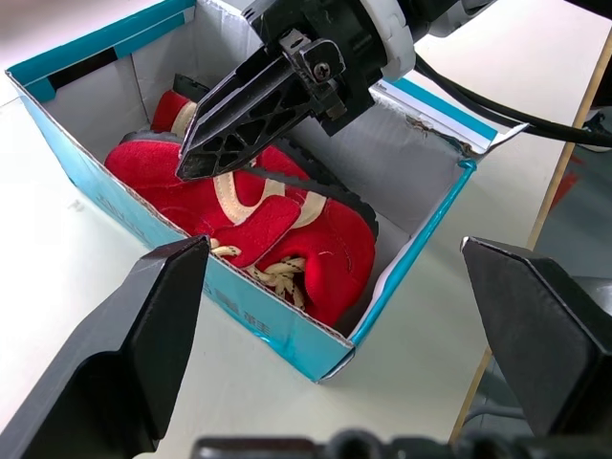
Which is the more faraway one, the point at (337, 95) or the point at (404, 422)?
the point at (404, 422)

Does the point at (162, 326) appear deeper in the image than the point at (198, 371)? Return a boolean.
false

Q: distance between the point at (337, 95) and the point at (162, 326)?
11.1 cm

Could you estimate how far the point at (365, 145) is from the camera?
21.9 cm

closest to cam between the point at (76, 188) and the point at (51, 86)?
the point at (51, 86)

